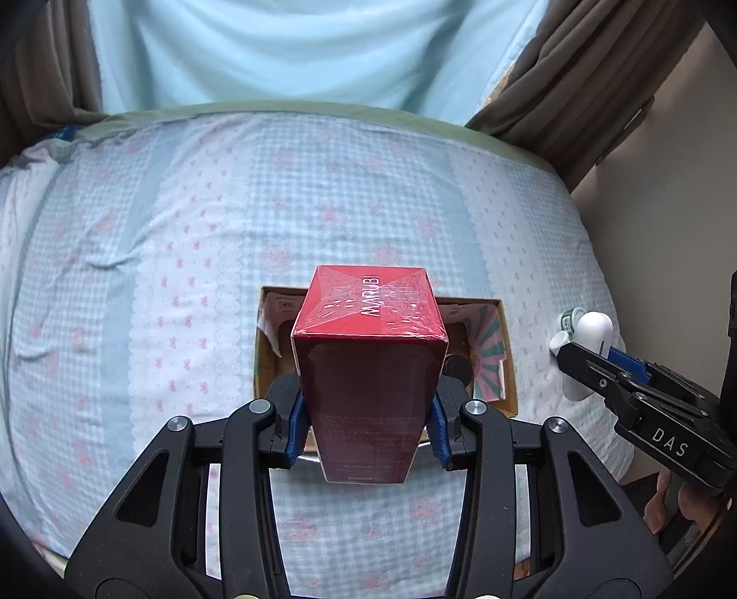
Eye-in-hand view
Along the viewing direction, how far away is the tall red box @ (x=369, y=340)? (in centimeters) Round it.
7 centimeters

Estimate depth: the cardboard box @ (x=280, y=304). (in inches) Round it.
13 inches

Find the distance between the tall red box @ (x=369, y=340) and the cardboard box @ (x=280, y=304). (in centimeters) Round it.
28 centimeters

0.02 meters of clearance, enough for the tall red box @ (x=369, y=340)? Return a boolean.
false

